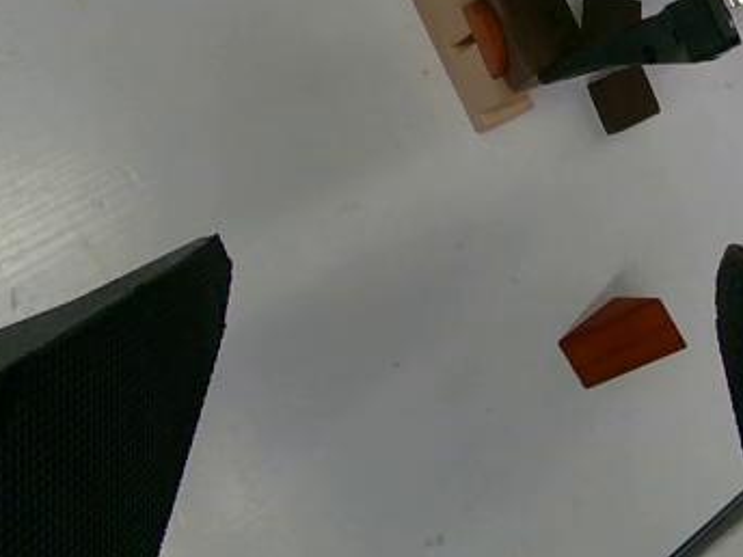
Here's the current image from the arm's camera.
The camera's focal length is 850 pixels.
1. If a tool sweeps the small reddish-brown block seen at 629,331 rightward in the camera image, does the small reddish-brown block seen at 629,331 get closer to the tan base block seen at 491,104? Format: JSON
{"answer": "no"}
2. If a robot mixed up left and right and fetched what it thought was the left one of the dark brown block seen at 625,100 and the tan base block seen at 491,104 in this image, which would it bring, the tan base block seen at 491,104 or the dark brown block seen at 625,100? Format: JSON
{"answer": "the dark brown block"}
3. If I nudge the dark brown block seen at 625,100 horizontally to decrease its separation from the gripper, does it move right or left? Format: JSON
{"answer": "left"}
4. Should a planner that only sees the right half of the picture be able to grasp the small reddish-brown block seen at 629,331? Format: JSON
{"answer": "yes"}
